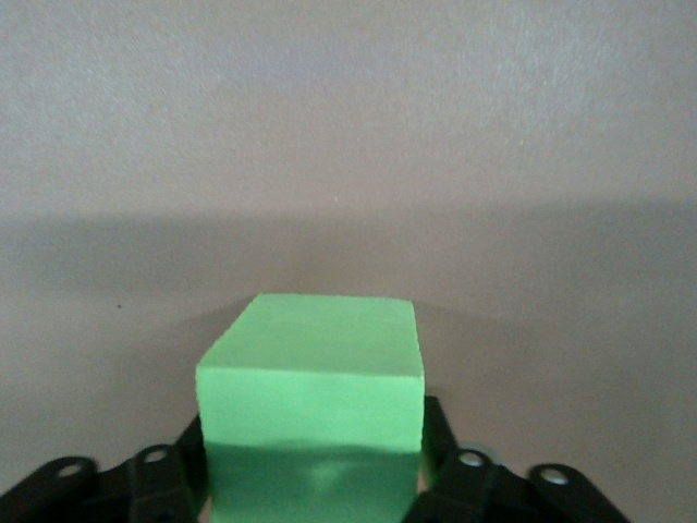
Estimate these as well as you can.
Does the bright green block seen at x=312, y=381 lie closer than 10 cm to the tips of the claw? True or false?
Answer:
True.
